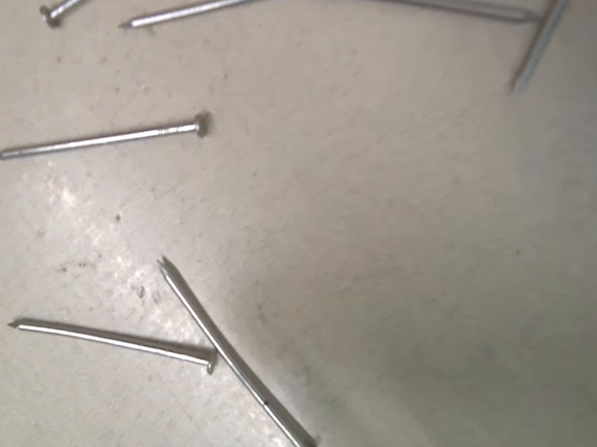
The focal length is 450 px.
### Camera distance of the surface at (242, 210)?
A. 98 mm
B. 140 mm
B

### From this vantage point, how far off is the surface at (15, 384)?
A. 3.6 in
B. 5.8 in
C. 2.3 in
B

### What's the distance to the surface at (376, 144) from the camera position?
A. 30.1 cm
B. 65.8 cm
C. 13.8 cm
C

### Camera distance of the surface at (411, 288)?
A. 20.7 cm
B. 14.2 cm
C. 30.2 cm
B

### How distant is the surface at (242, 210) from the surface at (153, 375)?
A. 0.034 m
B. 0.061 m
B

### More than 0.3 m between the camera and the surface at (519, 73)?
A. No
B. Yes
A

